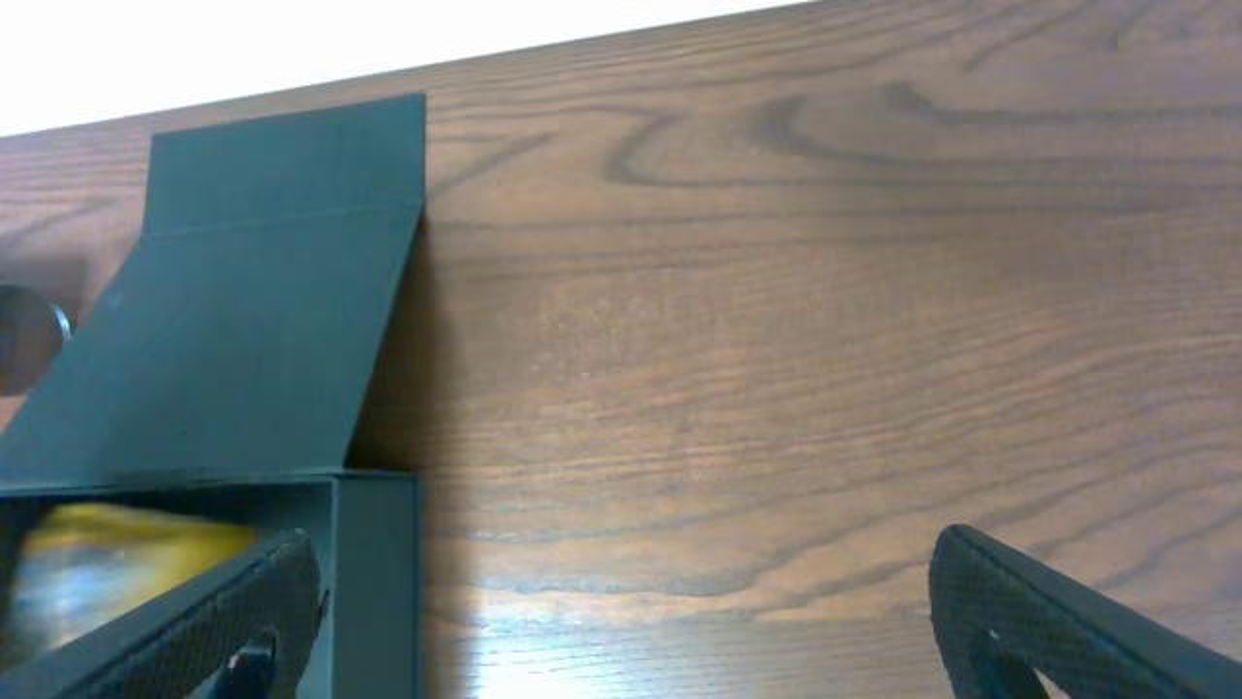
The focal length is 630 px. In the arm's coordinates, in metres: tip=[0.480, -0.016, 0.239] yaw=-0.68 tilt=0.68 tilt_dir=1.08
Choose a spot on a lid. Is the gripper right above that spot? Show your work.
Lid: at (204, 381)
Going straight down, the gripper lands at: (688, 522)
Error right in the image ≈ -0.246 m
Error up in the image ≈ 0.069 m
Image right, in the arm's axes = (cos(yaw), sin(yaw)) = (cos(-0.68), sin(-0.68)) = (0.778, -0.629)
Image up, in the arm's axes = (-sin(yaw), cos(yaw)) = (0.629, 0.778)
Move = error right × image right + error up × image up = -0.246 × (0.778, -0.629) + 0.069 × (0.629, 0.778) = (-0.148, 0.208) m
Target = tip + move = (0.480, -0.016) + (-0.148, 0.208) = (0.332, 0.192) m
Length of the move = √((-0.148)² + 0.208²) = 0.255 m
Lined up (within 0.02 m)? 0.255 ≥ 0.02, so no
